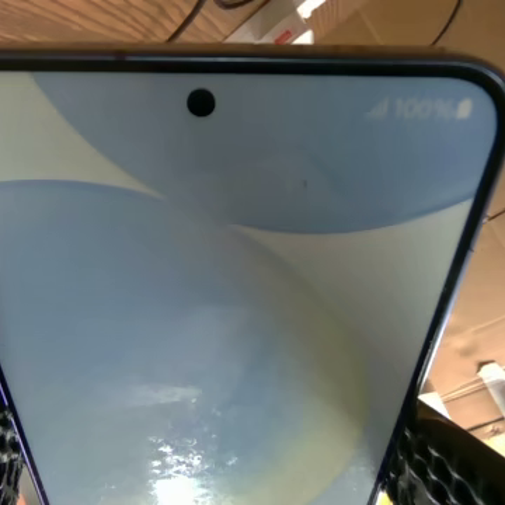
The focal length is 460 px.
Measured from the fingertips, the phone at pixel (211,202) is 5.2 cm away.
